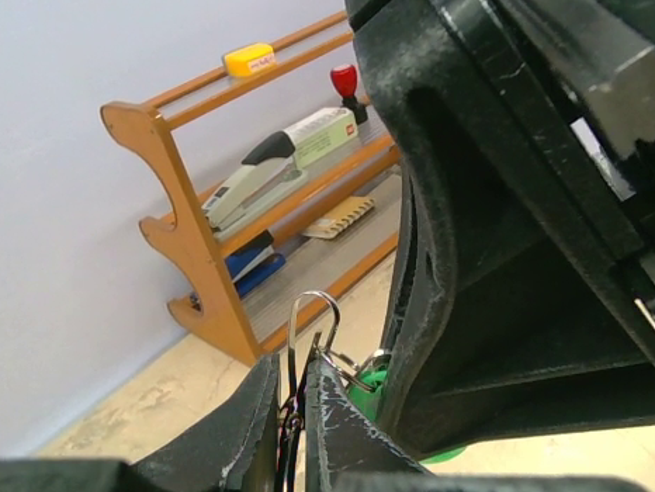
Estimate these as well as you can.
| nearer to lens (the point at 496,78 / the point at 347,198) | The point at 496,78 |
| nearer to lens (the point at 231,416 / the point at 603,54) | The point at 603,54 |
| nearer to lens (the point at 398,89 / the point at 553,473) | The point at 398,89 |
